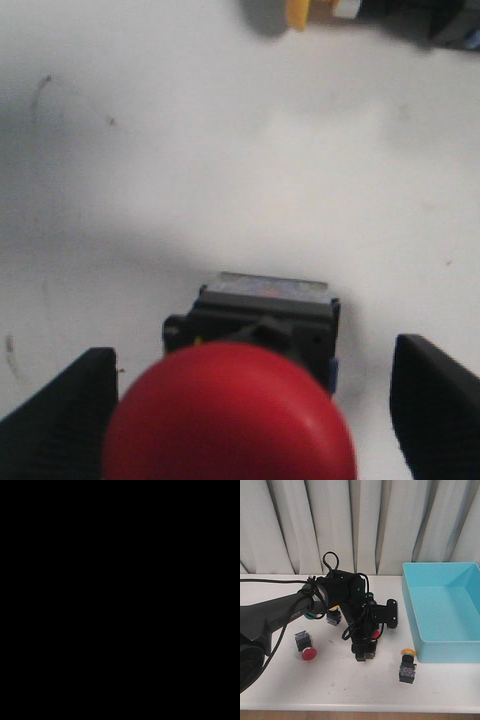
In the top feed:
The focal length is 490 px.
Q: Distance of the red button at pixel <233, 414> relative to point <257, 287>? Use centimeters. Reply in plain English.
A: The 3D distance between point <257, 287> and the red button at pixel <233, 414> comes to 6 centimeters.
Q: Give the depth of point <272, 414> relative to the camera. Use centimeters. Reply in plain English.
A: Point <272, 414> has a depth from the camera of 8 centimeters.
Q: Looking at this photo, what's the depth of point <425, 205>? Use centimeters. Reply in plain English.
A: Point <425, 205> lies at roughly 15 centimeters from the camera.
Q: Compute the norm of the vector from point <347, 446> to point <425, 205>. Use centimeters. Reply in plain English.
A: In the real scene, point <347, 446> and point <425, 205> are separated by 9 centimeters, point to point.
